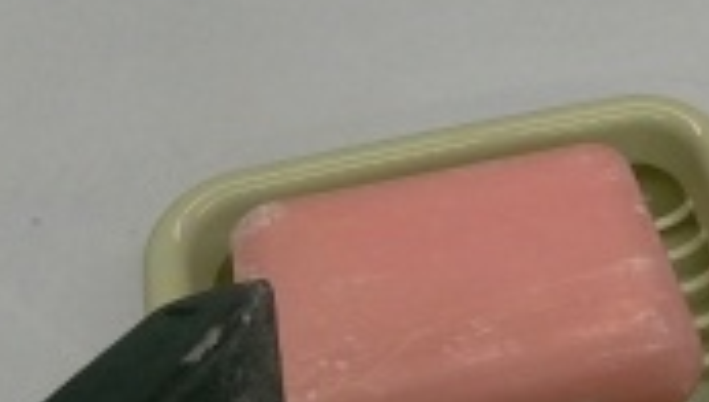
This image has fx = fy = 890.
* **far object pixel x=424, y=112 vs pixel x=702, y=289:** pixel x=424, y=112
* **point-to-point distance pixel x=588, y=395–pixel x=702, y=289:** 1.9 inches
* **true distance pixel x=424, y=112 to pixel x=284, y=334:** 4.1 inches
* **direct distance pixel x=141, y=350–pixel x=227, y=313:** 0.3 inches
